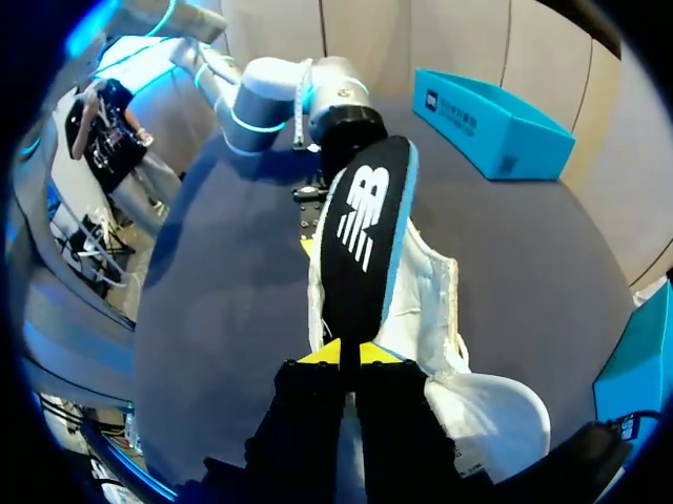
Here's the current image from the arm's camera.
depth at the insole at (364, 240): 111 millimeters
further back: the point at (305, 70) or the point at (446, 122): The point at (446, 122)
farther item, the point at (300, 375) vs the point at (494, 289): The point at (494, 289)
